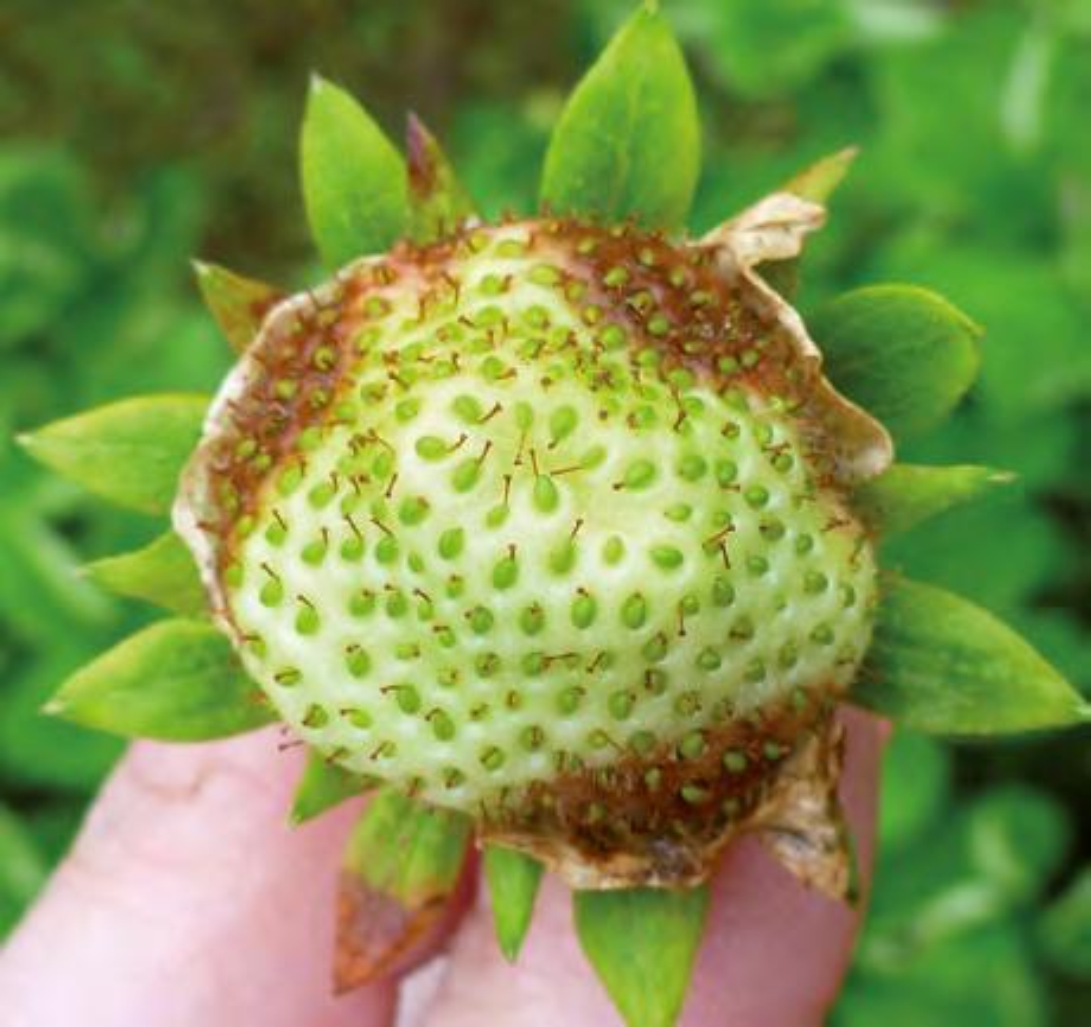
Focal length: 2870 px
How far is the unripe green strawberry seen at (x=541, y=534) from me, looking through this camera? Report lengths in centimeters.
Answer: around 10.6 centimeters
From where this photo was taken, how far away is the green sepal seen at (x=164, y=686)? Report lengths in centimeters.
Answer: around 11.4 centimeters
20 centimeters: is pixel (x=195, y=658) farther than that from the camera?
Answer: nope
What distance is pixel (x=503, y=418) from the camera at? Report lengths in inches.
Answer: around 4.2 inches
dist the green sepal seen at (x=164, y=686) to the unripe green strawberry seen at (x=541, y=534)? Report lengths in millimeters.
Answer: around 18 millimeters
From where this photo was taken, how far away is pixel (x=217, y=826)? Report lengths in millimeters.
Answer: around 132 millimeters
